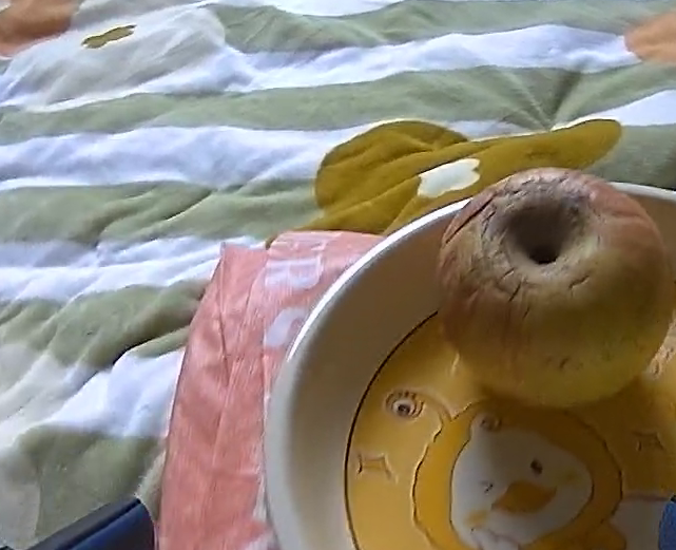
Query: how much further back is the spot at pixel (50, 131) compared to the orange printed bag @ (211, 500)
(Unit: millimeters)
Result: Approximately 531 mm.
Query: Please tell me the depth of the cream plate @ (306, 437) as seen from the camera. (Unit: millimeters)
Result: That's 227 mm.
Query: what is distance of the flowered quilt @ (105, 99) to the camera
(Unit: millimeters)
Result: I'd estimate 782 mm.
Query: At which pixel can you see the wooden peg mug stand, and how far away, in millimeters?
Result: I can't answer that: there isn't a wooden peg mug stand in the photo.
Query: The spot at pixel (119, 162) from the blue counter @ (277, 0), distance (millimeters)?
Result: This image doesn't seem to have a blue counter in it.
